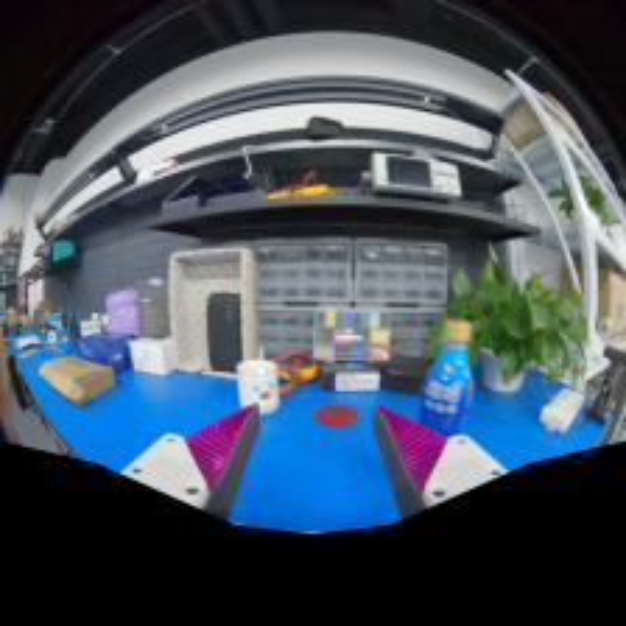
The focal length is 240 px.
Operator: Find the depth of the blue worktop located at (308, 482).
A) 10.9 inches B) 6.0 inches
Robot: A
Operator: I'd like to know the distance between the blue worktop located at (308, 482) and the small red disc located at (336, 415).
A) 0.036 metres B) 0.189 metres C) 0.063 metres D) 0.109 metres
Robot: B
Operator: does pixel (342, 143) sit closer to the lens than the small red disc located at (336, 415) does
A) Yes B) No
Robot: B
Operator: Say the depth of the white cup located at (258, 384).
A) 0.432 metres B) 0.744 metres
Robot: A
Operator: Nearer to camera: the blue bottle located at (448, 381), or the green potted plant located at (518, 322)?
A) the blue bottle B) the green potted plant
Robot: A
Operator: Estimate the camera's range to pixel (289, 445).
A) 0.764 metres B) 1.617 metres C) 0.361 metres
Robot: C
